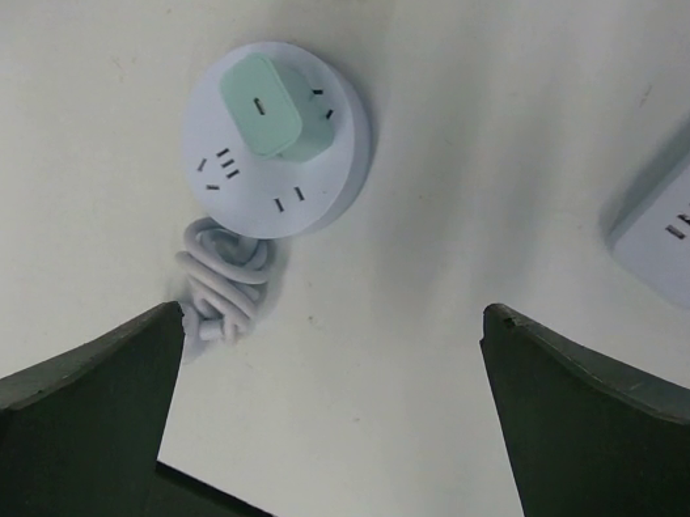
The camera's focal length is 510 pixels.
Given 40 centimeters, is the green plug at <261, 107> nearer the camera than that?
yes
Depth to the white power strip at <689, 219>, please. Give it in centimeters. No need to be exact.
21 centimeters
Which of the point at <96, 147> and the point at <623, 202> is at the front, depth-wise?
the point at <623, 202>
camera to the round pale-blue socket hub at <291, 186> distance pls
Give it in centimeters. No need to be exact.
26 centimeters
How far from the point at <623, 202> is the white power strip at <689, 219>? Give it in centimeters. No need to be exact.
3 centimeters
